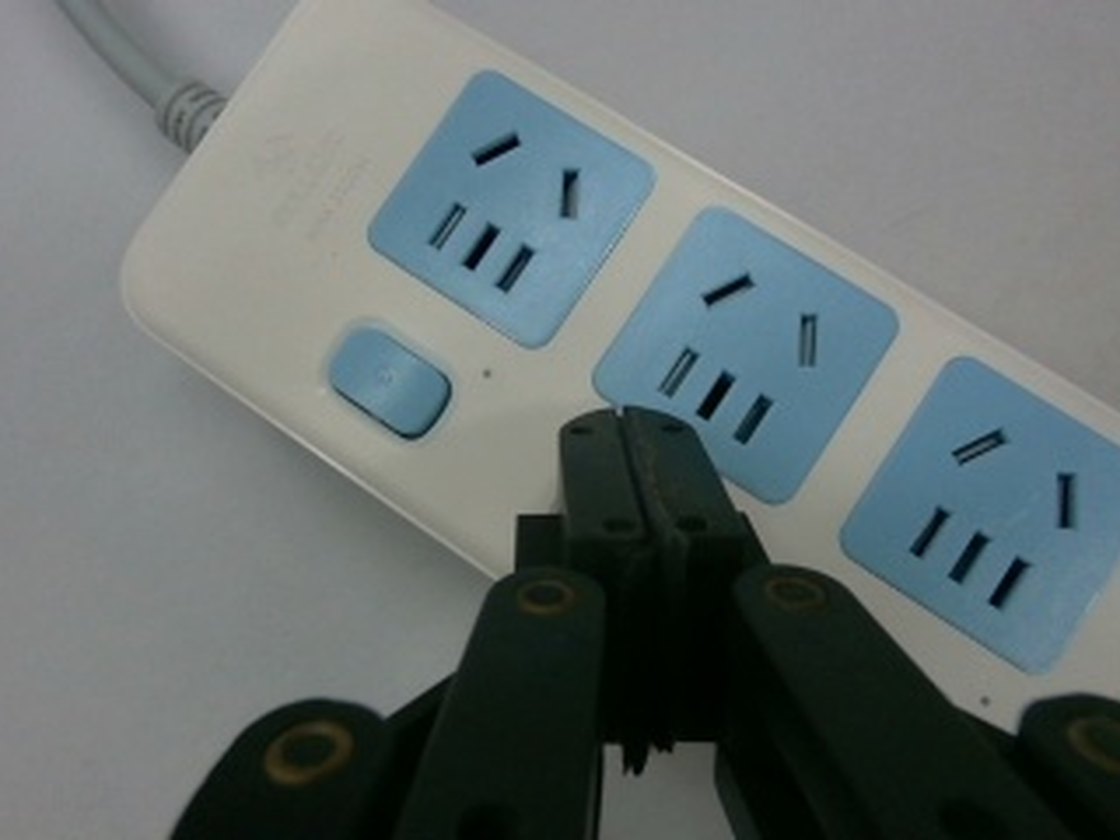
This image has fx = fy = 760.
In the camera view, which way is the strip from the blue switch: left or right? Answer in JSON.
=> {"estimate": "right"}
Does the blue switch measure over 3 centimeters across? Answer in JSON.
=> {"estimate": false}
